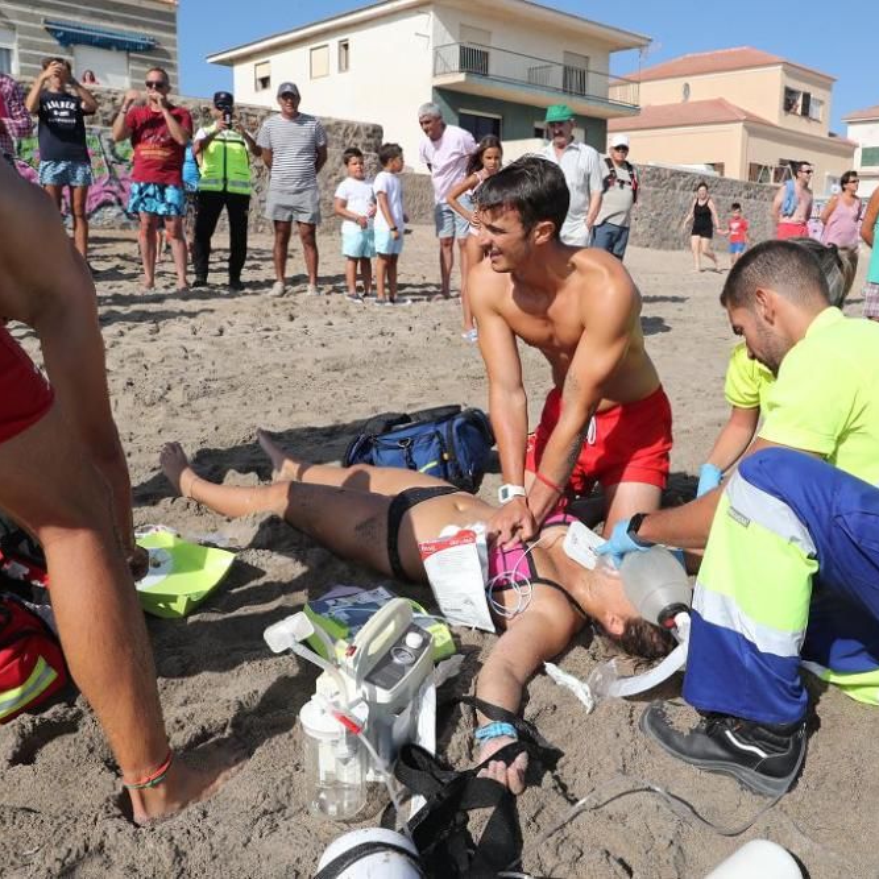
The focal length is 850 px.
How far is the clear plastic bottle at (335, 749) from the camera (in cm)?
197.4
